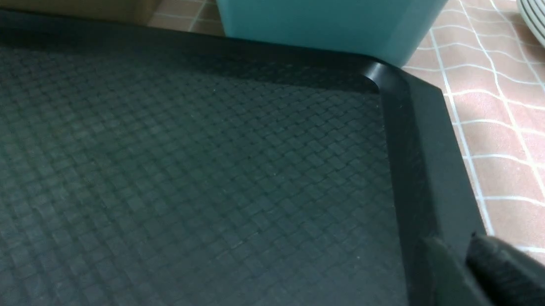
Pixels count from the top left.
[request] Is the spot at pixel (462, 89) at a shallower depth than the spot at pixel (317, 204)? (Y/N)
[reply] N
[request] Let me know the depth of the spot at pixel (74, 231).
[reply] Estimated at 257 mm.
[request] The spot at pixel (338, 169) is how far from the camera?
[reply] 310 mm, roughly.
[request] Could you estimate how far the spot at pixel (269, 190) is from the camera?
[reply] It's about 291 mm away.
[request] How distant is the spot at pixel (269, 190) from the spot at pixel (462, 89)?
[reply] My estimate is 219 mm.
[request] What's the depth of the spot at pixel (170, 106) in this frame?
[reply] The spot at pixel (170, 106) sits about 345 mm away.
